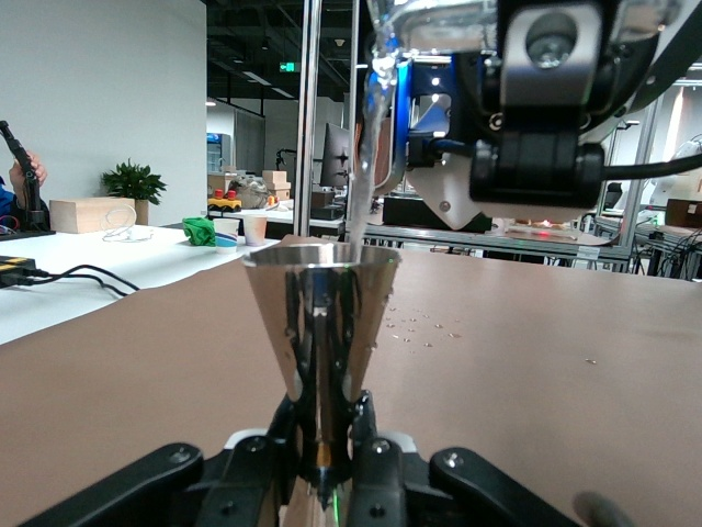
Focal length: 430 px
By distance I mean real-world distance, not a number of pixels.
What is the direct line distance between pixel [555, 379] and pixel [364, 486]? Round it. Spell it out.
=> Forty-seven centimetres
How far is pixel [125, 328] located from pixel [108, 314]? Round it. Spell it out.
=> Seven centimetres
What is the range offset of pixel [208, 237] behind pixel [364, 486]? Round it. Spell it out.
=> One hundred eight centimetres
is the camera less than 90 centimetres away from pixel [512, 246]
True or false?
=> False
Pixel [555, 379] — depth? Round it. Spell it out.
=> Forty-nine centimetres
